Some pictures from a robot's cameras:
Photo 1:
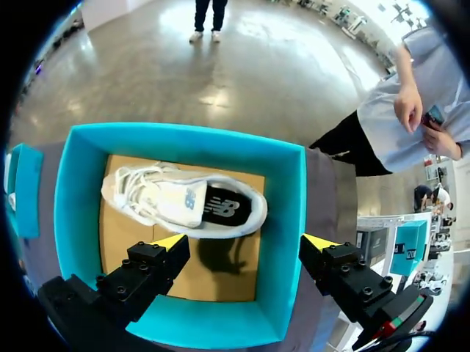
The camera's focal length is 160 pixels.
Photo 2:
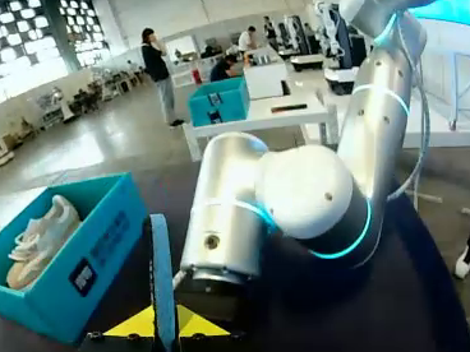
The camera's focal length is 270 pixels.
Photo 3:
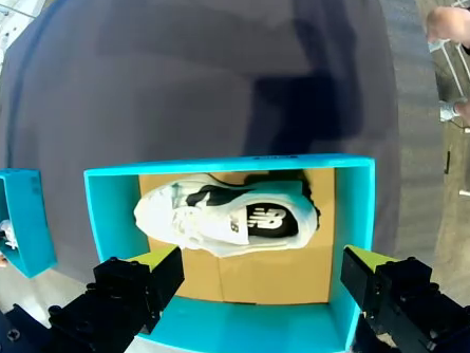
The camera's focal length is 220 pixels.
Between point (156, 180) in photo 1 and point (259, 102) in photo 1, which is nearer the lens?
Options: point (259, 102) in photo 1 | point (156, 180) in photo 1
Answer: point (156, 180) in photo 1
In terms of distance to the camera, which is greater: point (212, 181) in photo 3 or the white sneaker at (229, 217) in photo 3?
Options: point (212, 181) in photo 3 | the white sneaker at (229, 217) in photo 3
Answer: point (212, 181) in photo 3
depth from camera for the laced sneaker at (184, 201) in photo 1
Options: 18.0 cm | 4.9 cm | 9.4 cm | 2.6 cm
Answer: 18.0 cm
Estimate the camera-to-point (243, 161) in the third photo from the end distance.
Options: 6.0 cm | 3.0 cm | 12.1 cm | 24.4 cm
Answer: 24.4 cm
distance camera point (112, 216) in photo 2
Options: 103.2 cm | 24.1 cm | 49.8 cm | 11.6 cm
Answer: 49.8 cm
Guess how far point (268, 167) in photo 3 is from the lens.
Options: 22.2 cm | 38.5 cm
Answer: 22.2 cm
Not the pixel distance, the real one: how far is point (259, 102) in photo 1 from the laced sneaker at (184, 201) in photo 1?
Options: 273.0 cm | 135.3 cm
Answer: 135.3 cm
